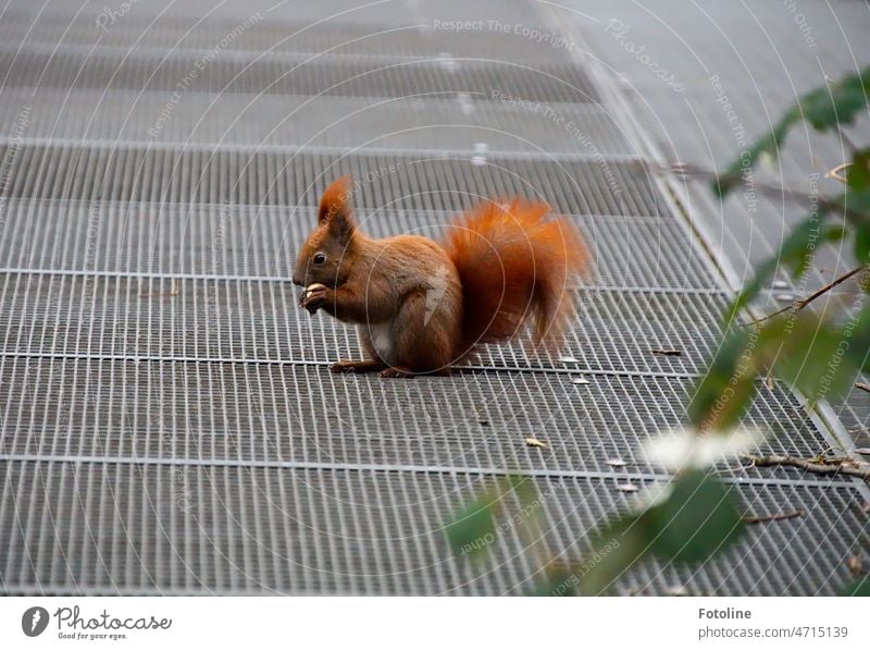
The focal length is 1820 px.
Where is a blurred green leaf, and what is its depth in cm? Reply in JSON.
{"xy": [788, 257], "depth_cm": 78.5}
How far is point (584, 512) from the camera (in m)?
1.281
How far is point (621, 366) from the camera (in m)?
1.551
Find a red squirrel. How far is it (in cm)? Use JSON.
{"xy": [438, 283], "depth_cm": 147.6}
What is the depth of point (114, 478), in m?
1.272
